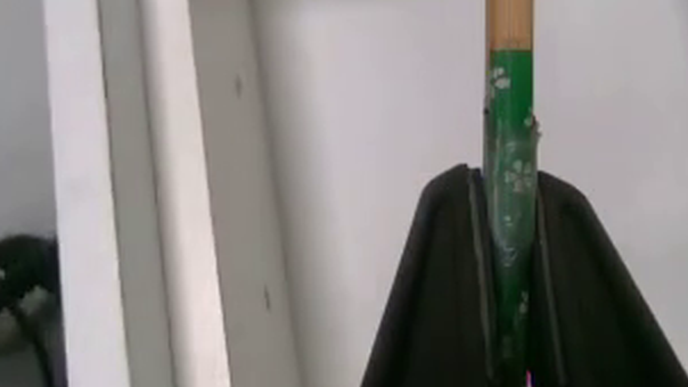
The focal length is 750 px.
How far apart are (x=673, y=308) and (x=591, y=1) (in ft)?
0.603

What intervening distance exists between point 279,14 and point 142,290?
240mm

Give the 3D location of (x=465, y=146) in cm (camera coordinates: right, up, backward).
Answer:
(6.7, 2.6, -40.4)

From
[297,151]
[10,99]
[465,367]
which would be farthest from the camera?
[10,99]

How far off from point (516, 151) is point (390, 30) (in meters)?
0.330

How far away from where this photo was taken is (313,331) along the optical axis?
387 mm

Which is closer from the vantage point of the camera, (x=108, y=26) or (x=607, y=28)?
(x=108, y=26)

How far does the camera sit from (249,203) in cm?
33.7

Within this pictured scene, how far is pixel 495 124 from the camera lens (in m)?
0.110

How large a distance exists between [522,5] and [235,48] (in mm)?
275

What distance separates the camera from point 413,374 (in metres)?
0.087

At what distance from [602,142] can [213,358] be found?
25.2cm

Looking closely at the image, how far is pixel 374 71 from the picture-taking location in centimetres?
42.2

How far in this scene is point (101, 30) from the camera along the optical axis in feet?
0.816

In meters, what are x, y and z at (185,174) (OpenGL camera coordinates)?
(-0.055, 0.007, -0.273)

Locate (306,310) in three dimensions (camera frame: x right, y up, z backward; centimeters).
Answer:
(-1.9, -6.1, -39.1)

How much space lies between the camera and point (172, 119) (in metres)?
0.279

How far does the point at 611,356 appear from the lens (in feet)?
0.290

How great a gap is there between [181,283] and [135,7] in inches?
4.08

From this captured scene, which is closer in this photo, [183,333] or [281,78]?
[183,333]

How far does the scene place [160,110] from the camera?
0.916 ft

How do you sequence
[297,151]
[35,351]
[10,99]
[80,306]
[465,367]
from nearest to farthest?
1. [465,367]
2. [80,306]
3. [297,151]
4. [35,351]
5. [10,99]

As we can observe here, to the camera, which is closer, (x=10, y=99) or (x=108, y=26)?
(x=108, y=26)
